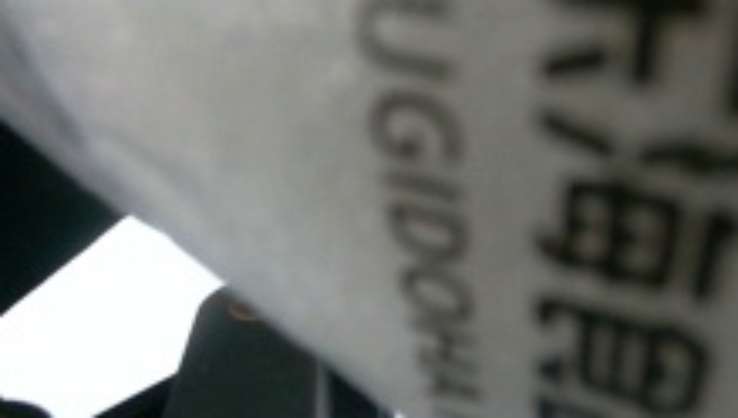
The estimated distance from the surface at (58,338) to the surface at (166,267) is two inches.
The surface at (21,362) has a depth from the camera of fourteen inches.
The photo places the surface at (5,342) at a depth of fifteen inches.
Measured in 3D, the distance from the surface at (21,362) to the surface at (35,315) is one inch.
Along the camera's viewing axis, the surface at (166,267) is fourteen inches out.
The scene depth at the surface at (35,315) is fifteen inches.
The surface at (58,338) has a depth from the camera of fourteen inches.
